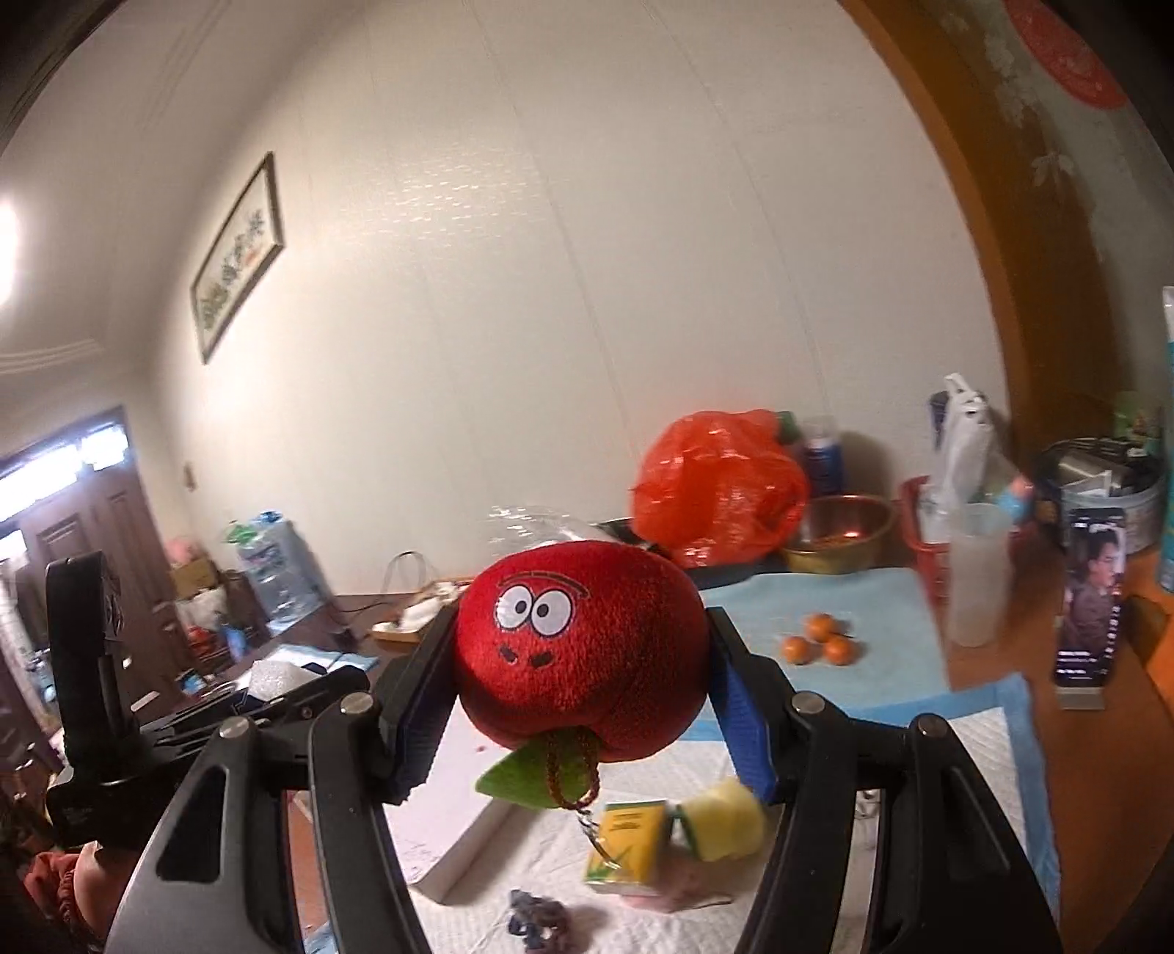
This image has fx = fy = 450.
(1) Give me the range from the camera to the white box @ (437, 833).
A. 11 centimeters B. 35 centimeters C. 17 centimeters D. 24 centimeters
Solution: B.
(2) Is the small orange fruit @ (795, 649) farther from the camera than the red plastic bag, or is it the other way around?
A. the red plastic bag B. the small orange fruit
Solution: A.
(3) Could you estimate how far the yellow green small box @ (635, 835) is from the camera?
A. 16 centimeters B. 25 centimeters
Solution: B.
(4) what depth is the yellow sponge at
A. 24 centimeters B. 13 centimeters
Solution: A.
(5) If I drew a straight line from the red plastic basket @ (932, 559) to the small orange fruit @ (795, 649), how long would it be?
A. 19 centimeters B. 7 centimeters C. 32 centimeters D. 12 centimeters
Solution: A.
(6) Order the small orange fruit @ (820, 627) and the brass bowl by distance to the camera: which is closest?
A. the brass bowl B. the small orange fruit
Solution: B.
